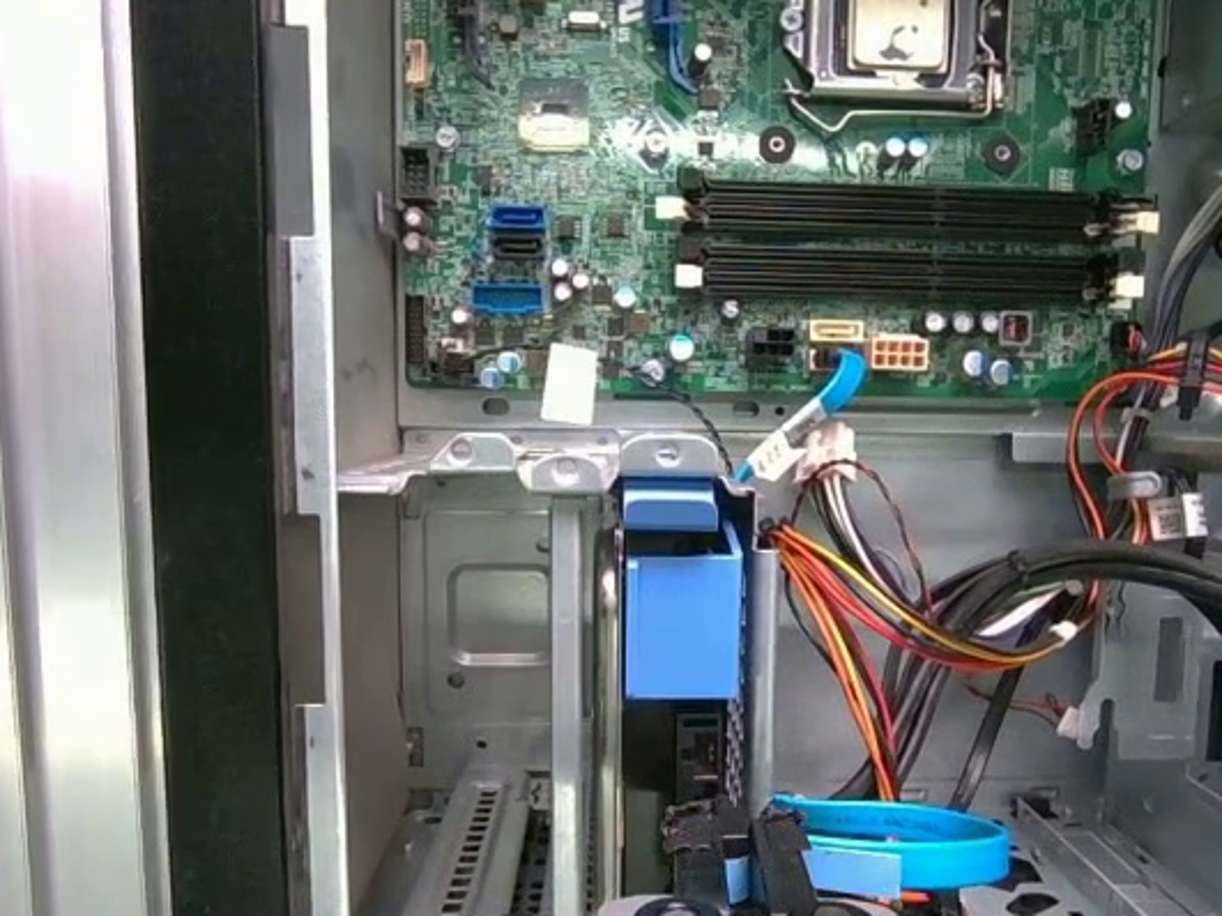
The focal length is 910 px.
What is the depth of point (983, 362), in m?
0.306
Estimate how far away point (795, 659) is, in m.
0.328
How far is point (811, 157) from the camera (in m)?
0.298
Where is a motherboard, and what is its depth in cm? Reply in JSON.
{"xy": [712, 164], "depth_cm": 29.7}
